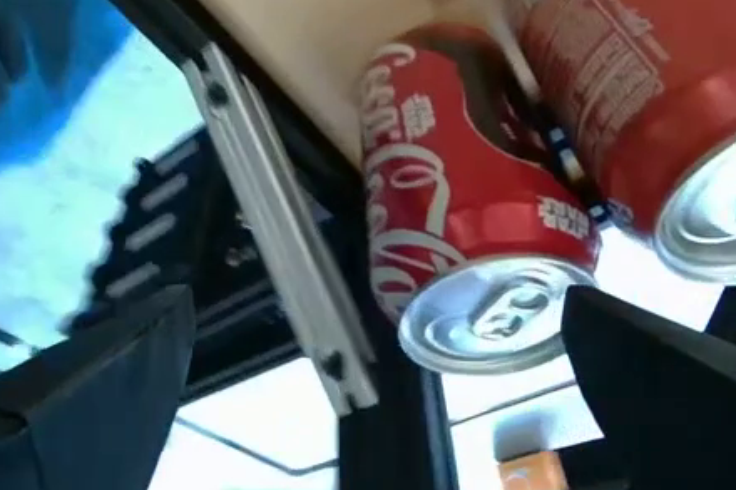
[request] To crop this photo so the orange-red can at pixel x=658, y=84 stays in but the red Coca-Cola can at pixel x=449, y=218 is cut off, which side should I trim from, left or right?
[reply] left
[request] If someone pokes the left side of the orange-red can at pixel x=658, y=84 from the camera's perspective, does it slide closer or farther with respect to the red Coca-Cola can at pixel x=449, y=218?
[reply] farther
